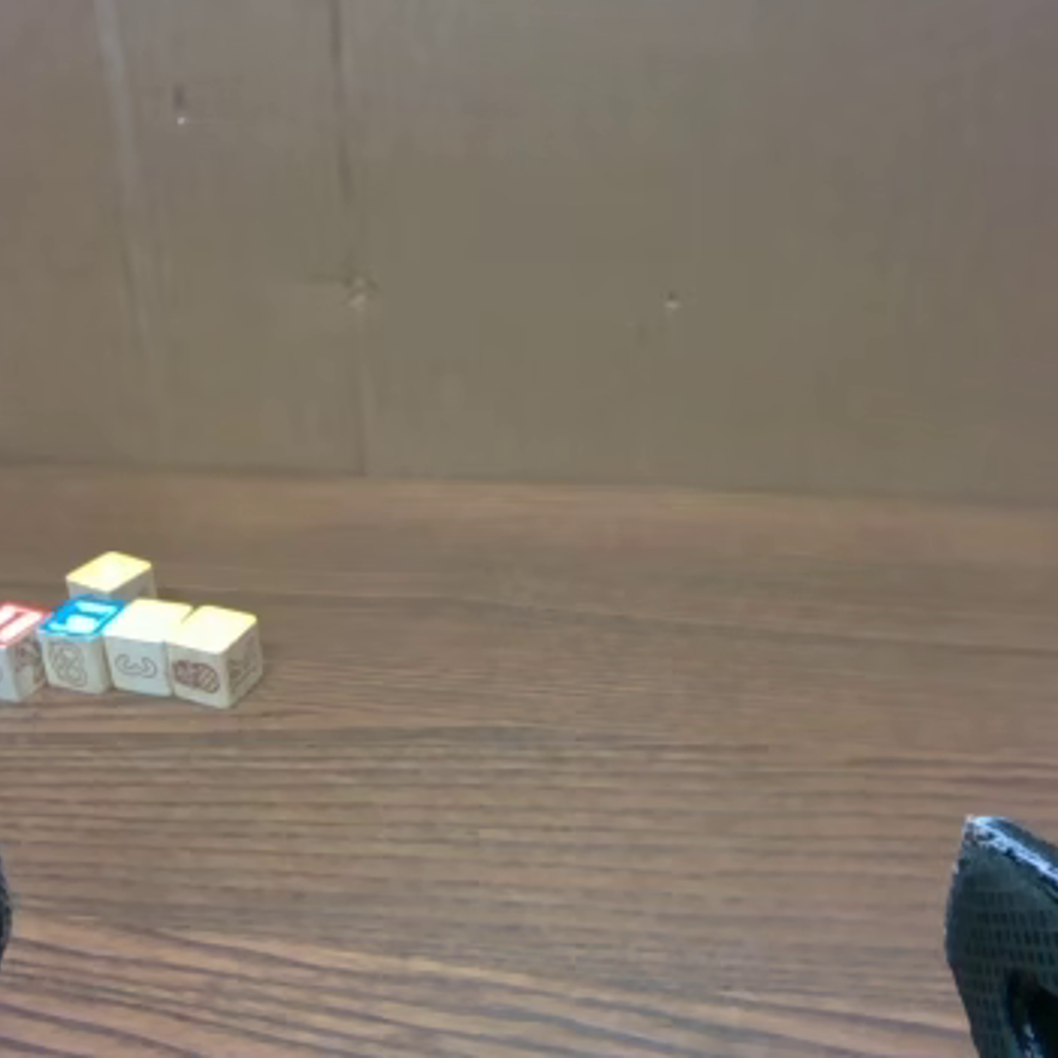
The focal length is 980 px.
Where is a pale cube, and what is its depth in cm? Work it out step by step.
Position in the image: (113, 577)
Edges: (67, 577), (152, 577)
Size in pixels = 152 - 67 = 85 px
Actual size: about 4.0 cm
Depth = focal length * actual size / size in pixels = 980 * 4.0 / 85 = 46.1 cm
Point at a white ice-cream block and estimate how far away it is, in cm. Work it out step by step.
Position in the image: (215, 649)
Edges: (217, 607), (217, 706)
Size in pixels = 706 - 607 = 99 px
Actual size: about 4.4 cm
Depth = focal length * actual size / size in pixels = 980 * 4.4 / 99 = 43.6 cm
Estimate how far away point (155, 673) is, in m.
0.428
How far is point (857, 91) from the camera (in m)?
0.514
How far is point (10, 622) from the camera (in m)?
0.436
